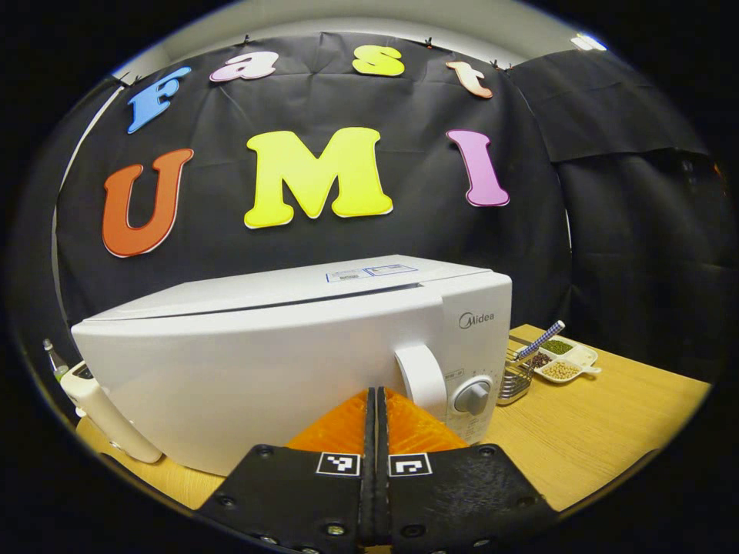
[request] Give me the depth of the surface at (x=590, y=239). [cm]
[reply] The surface at (x=590, y=239) sits about 59.2 cm away.
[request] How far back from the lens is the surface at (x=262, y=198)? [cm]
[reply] 50.0 cm, roughly.
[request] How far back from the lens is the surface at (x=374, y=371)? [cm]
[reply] I'd say 13.6 cm.
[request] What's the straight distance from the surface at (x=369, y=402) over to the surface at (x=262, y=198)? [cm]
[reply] About 53.5 cm, straight-line.
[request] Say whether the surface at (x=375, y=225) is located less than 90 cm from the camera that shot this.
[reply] yes
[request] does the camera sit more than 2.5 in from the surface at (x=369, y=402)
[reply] yes
